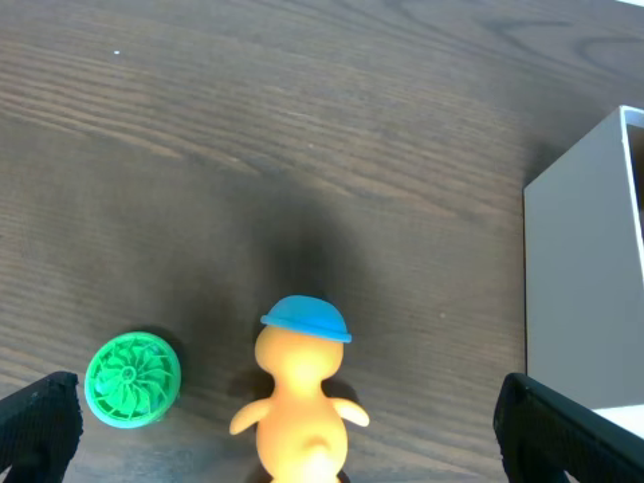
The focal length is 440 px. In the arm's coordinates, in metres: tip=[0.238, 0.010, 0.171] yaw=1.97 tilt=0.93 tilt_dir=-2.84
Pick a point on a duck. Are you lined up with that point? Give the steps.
Duck: pixel (306, 389)
Where the gripper would land if it went straight down: (240, 435)
Offset right in the image ≈ 0.035 m
Offset up in the image ≈ 0.023 m
Image right, in the arm's axes = (cos(yaw), sin(yaw)) = (cos(1.97), sin(1.97)) = (-0.389, 0.921)
Image up, in the arm's axes = (-sin(yaw), cos(yaw)) = (-0.921, -0.389)
Move = offset right × image right + offset up × image up = 0.035 × (-0.389, 0.921) + 0.023 × (-0.921, -0.389) = (-0.035, 0.023) m
Goal = tip + move = (0.238, 0.010) + (-0.035, 0.023) = (0.203, 0.033) m
Distance to move = √((-0.035)² + 0.023²) = 0.042 m
Lined up (within 0.02 m)? 0.042 ≥ 0.02, so no
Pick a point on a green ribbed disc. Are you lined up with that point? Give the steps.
Green ribbed disc: pixel (133, 379)
Where the gripper would land if it went straight down: (240, 435)
Offset right in the image ≈ -0.060 m
Offset up in the image ≈ 0.027 m
Image right, in the arm's axes = (cos(yaw), sin(yaw)) = (cos(1.97), sin(1.97)) = (-0.389, 0.921)
Image up, in the arm's axes = (-sin(yaw), cos(yaw)) = (-0.921, -0.389)
Move = offset right × image right + offset up × image up = -0.060 × (-0.389, 0.921) + 0.027 × (-0.921, -0.389) = (-0.002, -0.066) m
Goal = tip + move = (0.238, 0.010) + (-0.002, -0.066) = (0.236, -0.056) m
Distance to move = √((-0.002)² + (-0.066)²) = 0.066 m
Lined up (within 0.02 m)? 0.066 ≥ 0.02, so no
